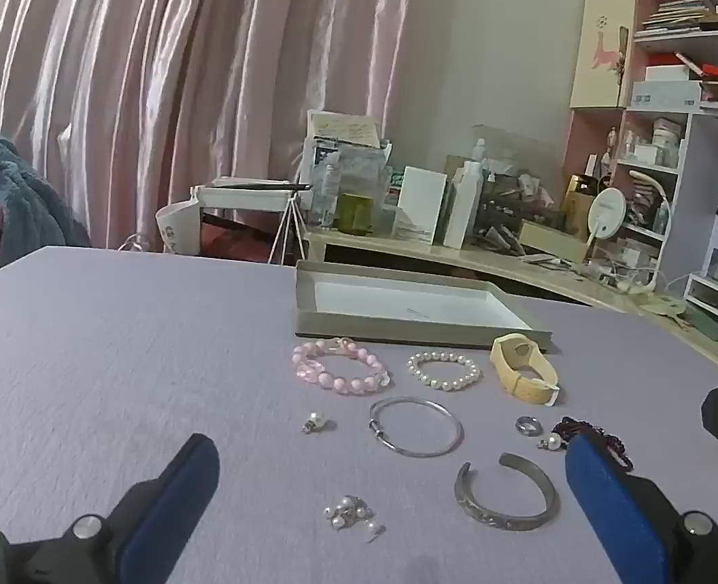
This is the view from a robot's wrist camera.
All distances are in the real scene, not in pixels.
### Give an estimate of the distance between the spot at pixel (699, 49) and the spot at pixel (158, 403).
149.5 centimeters

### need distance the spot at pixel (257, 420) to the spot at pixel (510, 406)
21.6 centimeters

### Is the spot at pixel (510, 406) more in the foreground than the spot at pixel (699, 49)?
yes

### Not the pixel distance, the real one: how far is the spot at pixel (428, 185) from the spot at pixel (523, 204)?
44.6 centimeters

